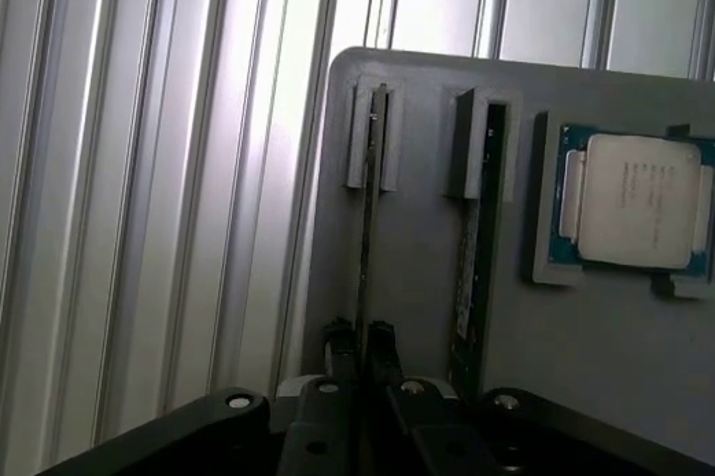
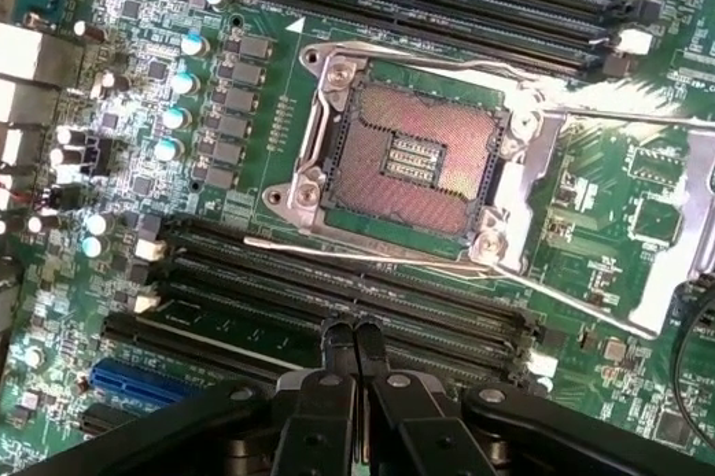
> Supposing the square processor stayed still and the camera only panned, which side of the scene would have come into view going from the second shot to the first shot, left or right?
left
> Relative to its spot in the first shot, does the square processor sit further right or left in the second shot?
left
